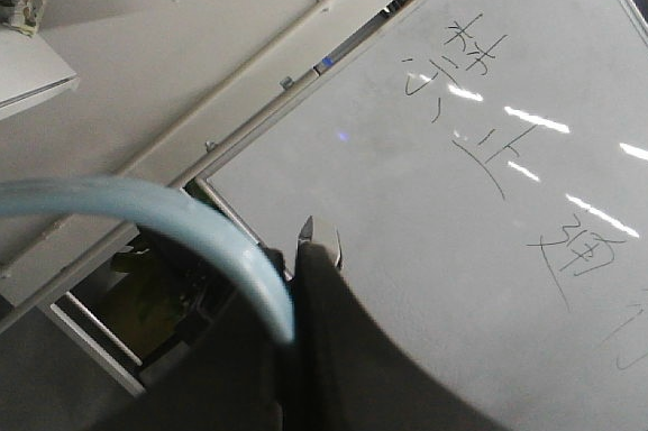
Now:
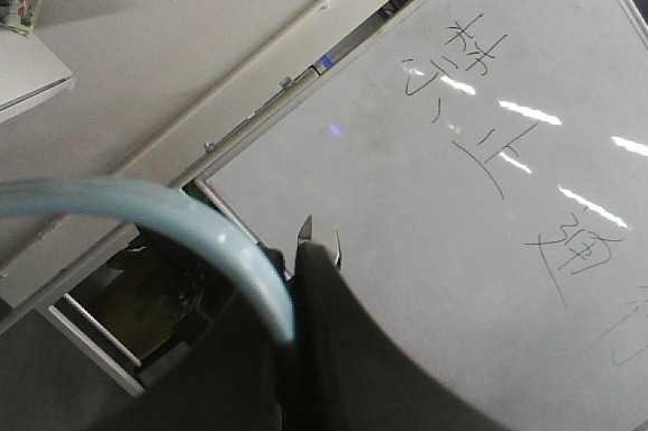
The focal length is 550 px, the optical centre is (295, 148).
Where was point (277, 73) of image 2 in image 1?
[279, 74]
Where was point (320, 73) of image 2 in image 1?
[320, 73]
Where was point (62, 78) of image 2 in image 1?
[65, 77]
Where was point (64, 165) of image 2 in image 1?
[67, 166]
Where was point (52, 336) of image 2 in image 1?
[55, 337]
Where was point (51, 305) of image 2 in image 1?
[52, 304]
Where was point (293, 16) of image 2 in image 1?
[295, 18]
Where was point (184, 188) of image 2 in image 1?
[186, 188]
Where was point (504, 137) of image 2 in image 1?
[505, 137]
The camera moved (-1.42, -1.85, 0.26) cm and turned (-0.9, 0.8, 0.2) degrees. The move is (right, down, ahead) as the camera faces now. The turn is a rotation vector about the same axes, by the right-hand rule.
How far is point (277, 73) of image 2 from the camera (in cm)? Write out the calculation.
Match in image 1: (279, 74)
Lens distortion: small
Without the rotation = (279, 74) rotated by (0.9, -0.8, -0.2) degrees = (271, 65)
Shift in y = 65 - 73 = -8 px, too small to triangulate
Depth ≈ 128.8 cm
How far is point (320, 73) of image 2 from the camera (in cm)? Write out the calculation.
Match in image 1: (320, 73)
Lens distortion: small
Without the rotation = (320, 73) rotated by (0.9, -0.8, -0.2) degrees = (312, 64)
Shift in y = 64 - 73 = -9 px, too small to triangulate
Depth ≈ 102.6 cm
